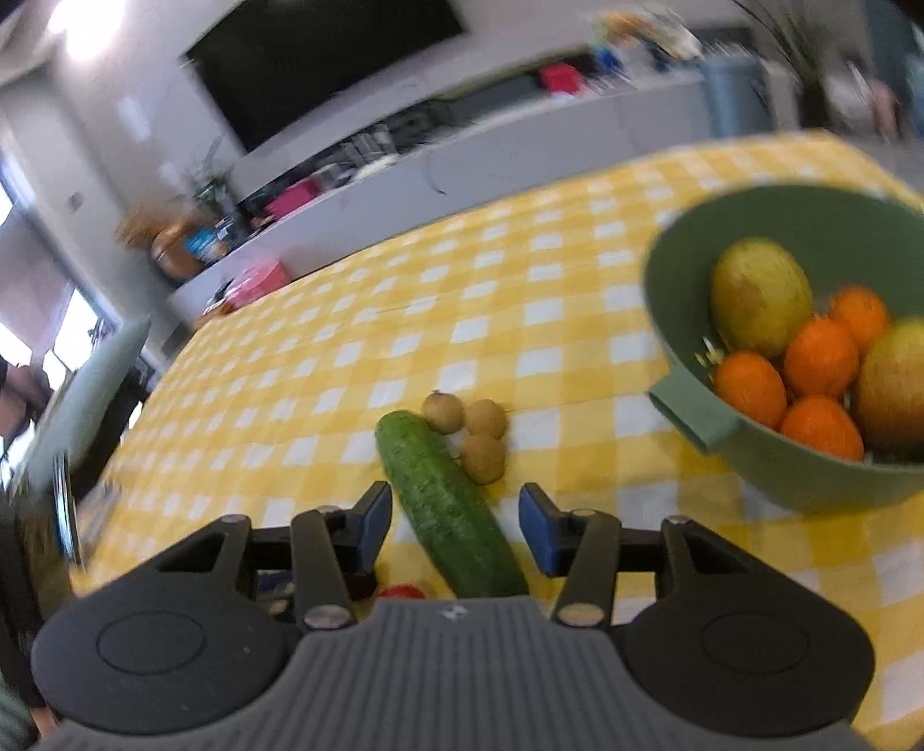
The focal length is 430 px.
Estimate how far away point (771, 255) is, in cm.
16.6
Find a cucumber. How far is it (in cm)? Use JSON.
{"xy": [450, 517], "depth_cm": 18.4}
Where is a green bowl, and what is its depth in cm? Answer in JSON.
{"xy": [813, 480], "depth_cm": 9.8}
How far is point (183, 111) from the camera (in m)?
1.524
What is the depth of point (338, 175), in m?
1.781
